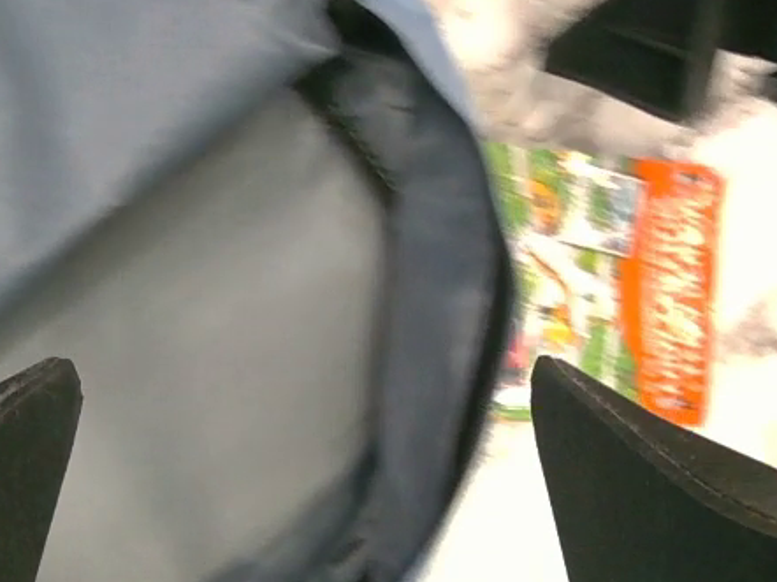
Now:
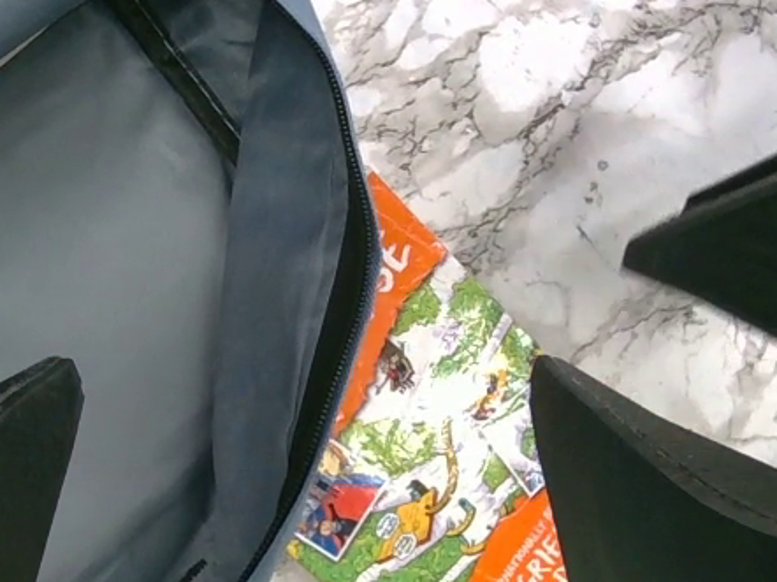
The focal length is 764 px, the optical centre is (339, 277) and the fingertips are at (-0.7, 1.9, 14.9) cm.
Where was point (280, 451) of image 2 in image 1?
[439, 453]
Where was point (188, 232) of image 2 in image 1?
[356, 265]
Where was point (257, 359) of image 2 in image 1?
[417, 377]
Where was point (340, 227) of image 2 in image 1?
[485, 272]
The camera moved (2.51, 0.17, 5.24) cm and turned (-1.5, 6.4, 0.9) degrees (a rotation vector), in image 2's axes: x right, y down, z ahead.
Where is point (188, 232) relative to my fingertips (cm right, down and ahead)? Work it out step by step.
Same point in image 1: (356, 265)
Lens distortion: small
Without the rotation = (356, 265) rotated by (1.5, -6.4, -0.9) degrees = (270, 245)
Shift in x = 270 - 188 = 82 px
Pixels from centre = 270 - 339 = -69 px
Depth = (focal length * move right - pixels from centre * move ahead) / shift = (764 * 2.51 - (-69) * 5.24) / 82 = (1917.64 - (-361.56)) / 82 = 2279.2 / 82 = 27.8 cm
Right of the camera = (x - centre x) * depth / focal length = (188 - 339) * 27.8 / 764 = -5.5 cm
Down from the camera = (y - centre y) * depth / focal length = (232 - 277) * 27.8 / 764 = -1.6 cm
Offset = (right, down, depth) - fingertips = (-5.5, -1.6, 27.8) - (-0.7, 1.9, 14.9) = (-4.8, -3.5, 12.9) cm
Is that point where the fingertips would close? no
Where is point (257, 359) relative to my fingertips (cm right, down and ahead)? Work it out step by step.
Same point in image 1: (417, 377)
Lens distortion: small
Without the rotation = (417, 377) rotated by (1.5, -6.4, -0.9) degrees = (333, 356)
Shift in x = 333 - 257 = 76 px
Pixels from centre = 333 - 339 = -6 px
Depth = (focal length * move right - pixels from centre * move ahead) / shift = (764 * 2.51 - (-6) * 5.24) / 76 = (1917.64 - (-31.44)) / 76 = 1949.08 / 76 = 25.6 cm
Right of the camera = (x - centre x) * depth / focal length = (257 - 339) * 25.6 / 764 = -2.7 cm
Down from the camera = (y - centre y) * depth / focal length = (359 - 277) * 25.6 / 764 = 2.7 cm
Offset = (right, down, depth) - fingertips = (-2.7, 2.7, 25.6) - (-0.7, 1.9, 14.9) = (-2.0, 0.8, 10.7) cm
Is that point where the fingertips would close? no
